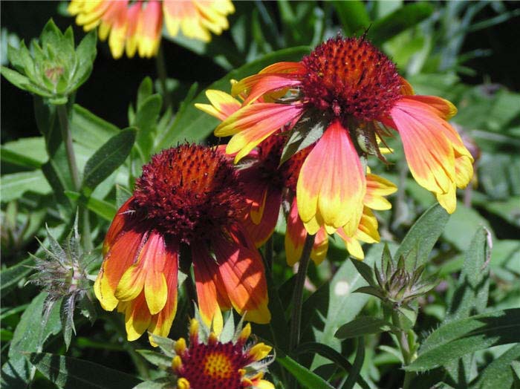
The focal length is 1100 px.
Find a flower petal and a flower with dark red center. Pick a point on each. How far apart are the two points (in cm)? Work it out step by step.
Flower petal: at (432, 148), depth ≈ 26.8 cm
Flower with dark red center: at (346, 128), depth ≈ 27.2 cm
Offset across the image ≈ 2.1 cm
Depth offset = 27.2 - 26.8 = 0.4 cm
Straight-line distance = sqrt(offset across the image^2 + depth offset^2) = sqrt(2.1^2 + 0.4^2) = 2.1 cm
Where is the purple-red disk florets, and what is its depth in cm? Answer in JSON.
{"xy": [189, 193], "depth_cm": 27.4}
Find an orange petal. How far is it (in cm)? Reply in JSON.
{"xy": [332, 182], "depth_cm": 25.9}
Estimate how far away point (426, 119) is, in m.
0.274
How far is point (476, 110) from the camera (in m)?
0.520
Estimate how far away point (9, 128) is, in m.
0.508
